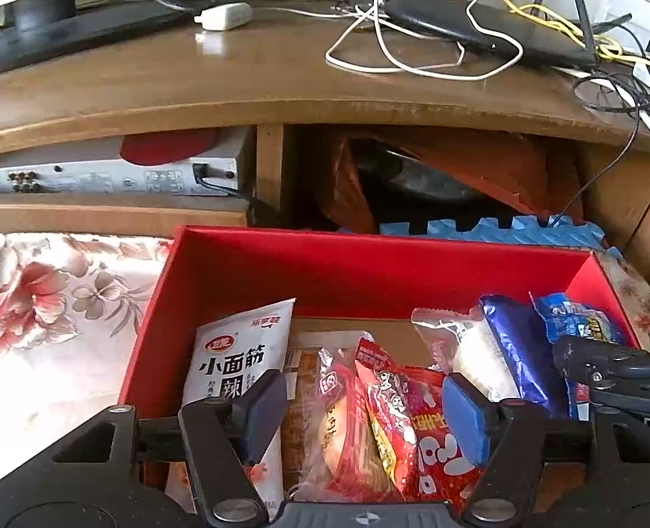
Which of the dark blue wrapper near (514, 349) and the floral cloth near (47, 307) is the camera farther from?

the floral cloth

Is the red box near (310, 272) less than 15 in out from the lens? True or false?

true

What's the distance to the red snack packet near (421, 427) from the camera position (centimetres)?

19.4 cm

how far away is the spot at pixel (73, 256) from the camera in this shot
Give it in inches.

12.7 in

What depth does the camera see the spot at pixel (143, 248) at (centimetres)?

32.2 cm

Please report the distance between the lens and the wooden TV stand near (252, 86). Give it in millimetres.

285 mm

